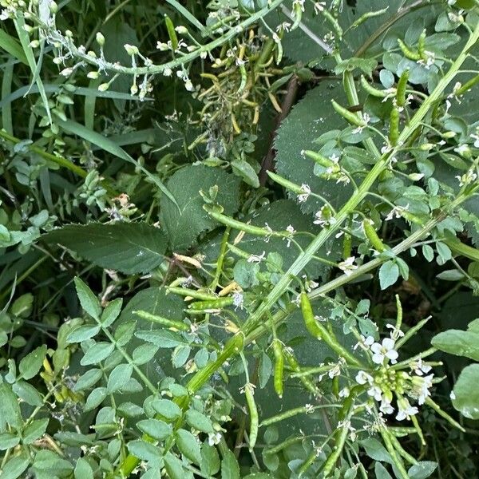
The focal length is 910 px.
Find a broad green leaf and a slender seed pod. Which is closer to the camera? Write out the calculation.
Broad green leaf: pixel (305, 138), depth ≈ 31.3 cm
Slender seed pod: pixel (323, 331), depth ≈ 22.3 cm
Depths: 22.3 < 31.3
Closer: slender seed pod
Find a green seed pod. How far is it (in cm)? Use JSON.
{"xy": [251, 415], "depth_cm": 22.6}
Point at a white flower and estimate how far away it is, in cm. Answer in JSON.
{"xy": [384, 351], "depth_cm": 21.8}
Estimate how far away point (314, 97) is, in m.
0.320
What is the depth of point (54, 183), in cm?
37.8
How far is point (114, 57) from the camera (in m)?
0.369
